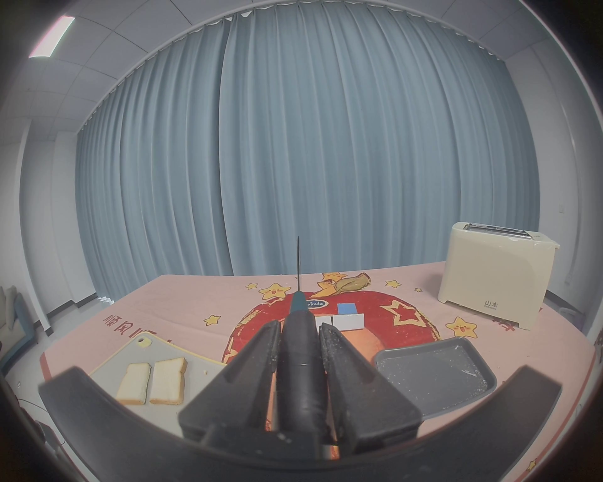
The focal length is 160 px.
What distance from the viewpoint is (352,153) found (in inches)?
33.30

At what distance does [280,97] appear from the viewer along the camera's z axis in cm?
78.3

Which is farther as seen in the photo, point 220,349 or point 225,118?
point 225,118

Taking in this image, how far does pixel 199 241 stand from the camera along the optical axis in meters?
1.040

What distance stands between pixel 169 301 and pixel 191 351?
0.237 m

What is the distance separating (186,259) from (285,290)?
3.633 feet

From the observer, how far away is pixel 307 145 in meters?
0.871

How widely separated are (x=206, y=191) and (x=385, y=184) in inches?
43.75

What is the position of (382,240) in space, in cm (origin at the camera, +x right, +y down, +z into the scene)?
(51.2, -0.4, 96.9)

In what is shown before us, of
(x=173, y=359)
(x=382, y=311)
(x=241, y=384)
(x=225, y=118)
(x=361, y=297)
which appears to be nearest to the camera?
(x=241, y=384)

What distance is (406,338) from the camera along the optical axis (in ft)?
0.688

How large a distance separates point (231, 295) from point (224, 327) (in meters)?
0.125

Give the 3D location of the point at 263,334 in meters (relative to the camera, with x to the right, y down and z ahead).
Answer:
(-0.019, 0.046, 0.074)

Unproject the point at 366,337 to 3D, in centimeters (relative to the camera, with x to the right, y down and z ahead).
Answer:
(10.5, 15.6, 23.2)

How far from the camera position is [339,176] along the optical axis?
2.926 feet

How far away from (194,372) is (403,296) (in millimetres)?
421

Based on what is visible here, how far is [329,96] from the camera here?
0.779 metres

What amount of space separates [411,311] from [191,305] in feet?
1.646

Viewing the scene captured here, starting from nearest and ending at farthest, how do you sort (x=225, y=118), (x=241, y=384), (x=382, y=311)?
(x=241, y=384) < (x=382, y=311) < (x=225, y=118)

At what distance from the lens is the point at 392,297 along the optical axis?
324 millimetres

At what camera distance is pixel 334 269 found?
1.024m

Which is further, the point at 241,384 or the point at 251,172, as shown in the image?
the point at 251,172

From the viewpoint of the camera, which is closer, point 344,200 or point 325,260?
point 344,200
